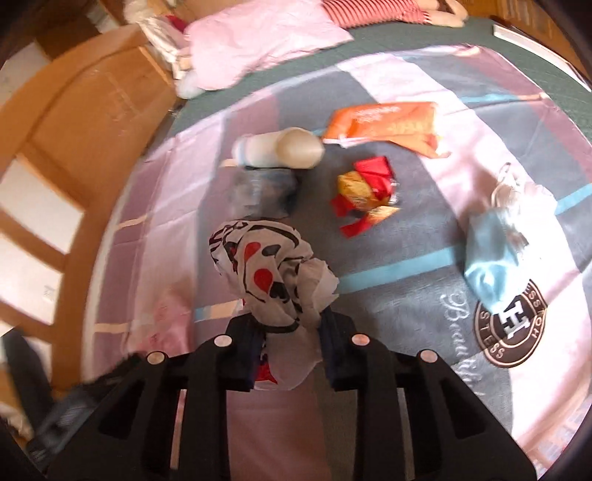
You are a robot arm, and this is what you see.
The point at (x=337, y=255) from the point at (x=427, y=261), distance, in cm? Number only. 7.7
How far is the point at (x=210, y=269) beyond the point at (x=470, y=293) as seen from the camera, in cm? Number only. 10.4
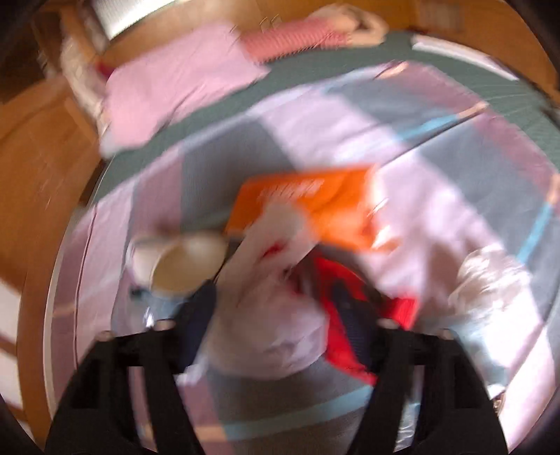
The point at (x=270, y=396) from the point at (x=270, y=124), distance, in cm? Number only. 33.2
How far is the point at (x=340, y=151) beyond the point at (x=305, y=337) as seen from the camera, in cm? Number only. 11.8
